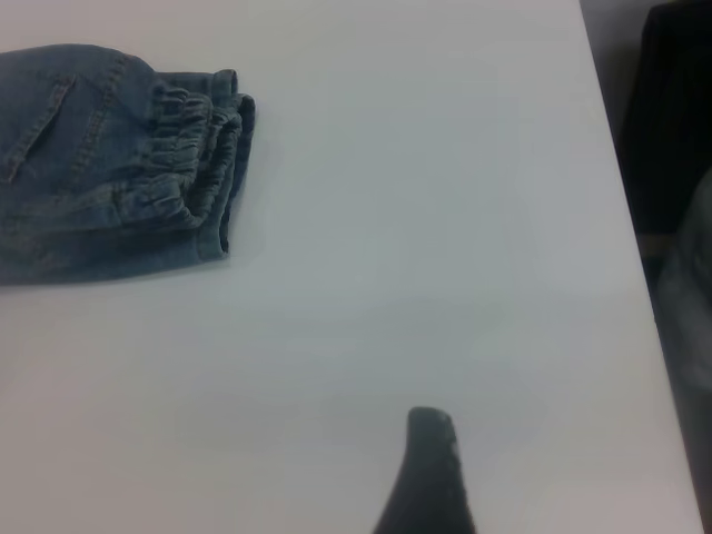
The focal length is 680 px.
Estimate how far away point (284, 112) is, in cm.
57.8
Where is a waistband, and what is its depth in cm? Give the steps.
Position in the image: (199, 156)
Edges: (146, 150), (243, 171)
Size in pixels = √((243 - 146)² + (171 - 150)²) = 99 px
Actual size ≈ 7.7 cm
Distance from the camera = focal length × actual size / size in pixels = 680 × 7.7 / 99 = 52.9 cm
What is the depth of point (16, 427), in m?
0.430
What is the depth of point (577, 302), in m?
0.462
